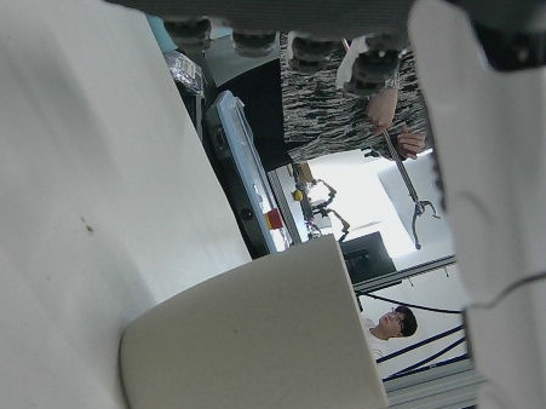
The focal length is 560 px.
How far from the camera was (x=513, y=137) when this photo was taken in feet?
0.258

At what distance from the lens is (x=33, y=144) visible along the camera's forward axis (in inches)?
9.01

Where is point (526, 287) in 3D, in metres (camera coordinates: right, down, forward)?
(0.039, 0.013, 0.088)

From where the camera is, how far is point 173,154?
0.453 metres

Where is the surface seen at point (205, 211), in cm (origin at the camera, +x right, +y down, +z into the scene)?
(-6.1, 0.6, 50.4)

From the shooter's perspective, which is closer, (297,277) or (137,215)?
(297,277)

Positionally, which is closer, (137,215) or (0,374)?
(0,374)

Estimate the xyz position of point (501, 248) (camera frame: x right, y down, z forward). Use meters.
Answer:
(0.035, 0.007, 0.086)

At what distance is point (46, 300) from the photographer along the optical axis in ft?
0.675

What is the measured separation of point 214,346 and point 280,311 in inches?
1.22

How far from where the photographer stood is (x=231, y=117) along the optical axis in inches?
32.07

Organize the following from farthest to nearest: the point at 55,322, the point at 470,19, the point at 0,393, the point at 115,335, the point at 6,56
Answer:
the point at 115,335 > the point at 6,56 > the point at 55,322 > the point at 0,393 > the point at 470,19

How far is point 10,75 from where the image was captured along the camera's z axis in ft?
0.746

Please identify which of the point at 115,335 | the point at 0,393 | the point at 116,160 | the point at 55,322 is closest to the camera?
the point at 0,393

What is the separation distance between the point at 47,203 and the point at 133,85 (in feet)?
0.631

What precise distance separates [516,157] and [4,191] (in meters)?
0.176

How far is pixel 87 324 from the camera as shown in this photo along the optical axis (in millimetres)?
230

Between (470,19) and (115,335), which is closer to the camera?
(470,19)

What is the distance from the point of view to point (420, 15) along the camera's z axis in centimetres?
8.0

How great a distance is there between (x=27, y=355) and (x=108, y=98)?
0.192 m

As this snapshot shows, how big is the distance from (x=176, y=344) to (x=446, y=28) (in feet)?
0.628

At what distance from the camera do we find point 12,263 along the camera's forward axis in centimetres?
19.1
